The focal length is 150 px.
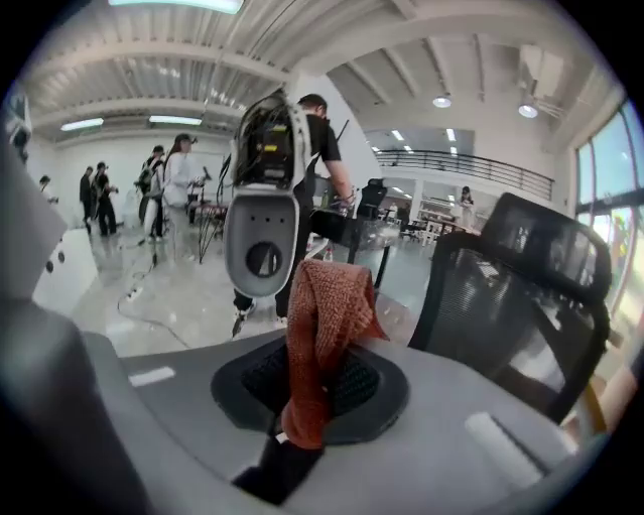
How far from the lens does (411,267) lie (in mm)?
2005

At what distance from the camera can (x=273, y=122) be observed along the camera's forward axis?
490 millimetres

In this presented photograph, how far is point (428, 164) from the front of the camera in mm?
4596

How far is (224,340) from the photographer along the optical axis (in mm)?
868

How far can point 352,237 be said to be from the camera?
2.513 feet

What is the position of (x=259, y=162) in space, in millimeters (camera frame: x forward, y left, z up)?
(566, 269, 410)

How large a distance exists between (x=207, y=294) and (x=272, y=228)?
1.14 meters

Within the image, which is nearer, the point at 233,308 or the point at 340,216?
the point at 340,216

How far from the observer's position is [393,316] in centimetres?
118.0

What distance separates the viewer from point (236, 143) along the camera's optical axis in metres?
0.51

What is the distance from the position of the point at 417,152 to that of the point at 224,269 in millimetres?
7279

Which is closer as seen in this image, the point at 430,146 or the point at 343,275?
the point at 343,275

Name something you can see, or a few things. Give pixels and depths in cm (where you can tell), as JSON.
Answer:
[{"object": "mesh backrest", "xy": [514, 291]}, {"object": "cloth", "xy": [324, 312], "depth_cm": 8.0}]

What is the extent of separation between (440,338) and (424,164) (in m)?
6.91

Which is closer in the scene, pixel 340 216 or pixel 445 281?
pixel 445 281

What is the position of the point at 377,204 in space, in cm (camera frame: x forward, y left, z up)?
(224.6, -87.4, 83.7)

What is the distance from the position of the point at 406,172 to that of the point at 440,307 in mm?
6762

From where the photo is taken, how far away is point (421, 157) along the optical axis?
15.447 feet
